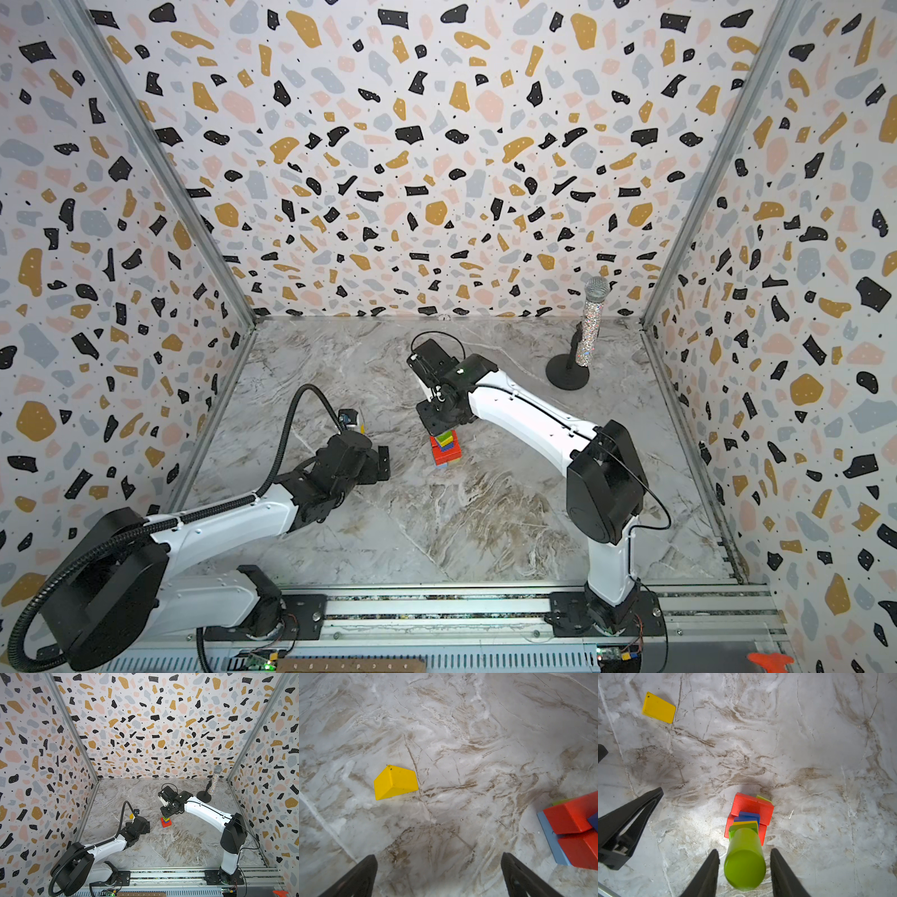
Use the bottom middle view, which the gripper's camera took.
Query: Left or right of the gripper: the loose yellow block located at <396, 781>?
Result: left
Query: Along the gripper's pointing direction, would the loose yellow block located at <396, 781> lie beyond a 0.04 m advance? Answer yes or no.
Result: yes
